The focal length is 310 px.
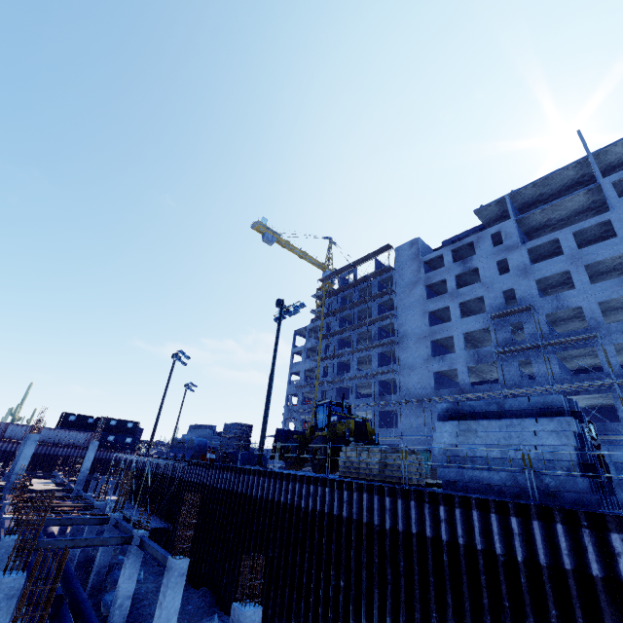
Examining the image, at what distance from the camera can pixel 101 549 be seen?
17844 mm

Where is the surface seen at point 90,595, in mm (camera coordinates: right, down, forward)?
(-12086, 15486, 17000)

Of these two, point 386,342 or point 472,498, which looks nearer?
point 472,498

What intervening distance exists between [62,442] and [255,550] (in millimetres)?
51112

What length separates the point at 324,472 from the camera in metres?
16.6

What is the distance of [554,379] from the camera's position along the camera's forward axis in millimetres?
27984

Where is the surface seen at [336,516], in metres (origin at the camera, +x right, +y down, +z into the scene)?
(0.98, 8.11, 12.34)

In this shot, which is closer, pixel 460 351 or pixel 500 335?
pixel 500 335

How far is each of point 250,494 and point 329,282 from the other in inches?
2563

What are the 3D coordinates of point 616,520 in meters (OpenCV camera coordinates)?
(6.86, 4.69, 7.00)

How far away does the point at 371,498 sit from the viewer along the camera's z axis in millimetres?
11633

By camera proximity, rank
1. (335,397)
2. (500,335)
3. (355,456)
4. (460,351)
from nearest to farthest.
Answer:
(355,456) < (500,335) < (460,351) < (335,397)

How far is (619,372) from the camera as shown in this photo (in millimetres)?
25172

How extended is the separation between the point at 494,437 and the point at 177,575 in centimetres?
1243

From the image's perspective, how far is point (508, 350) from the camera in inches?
1218

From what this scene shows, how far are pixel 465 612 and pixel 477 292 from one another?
33739 mm

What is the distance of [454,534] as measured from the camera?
30.5 ft

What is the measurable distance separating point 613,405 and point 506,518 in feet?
106

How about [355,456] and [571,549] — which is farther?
[355,456]

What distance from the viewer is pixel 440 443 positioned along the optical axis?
11.0 metres

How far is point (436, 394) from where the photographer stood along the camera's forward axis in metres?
35.8

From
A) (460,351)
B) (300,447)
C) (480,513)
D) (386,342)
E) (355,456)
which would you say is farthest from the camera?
(386,342)

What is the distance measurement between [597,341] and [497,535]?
2702 cm
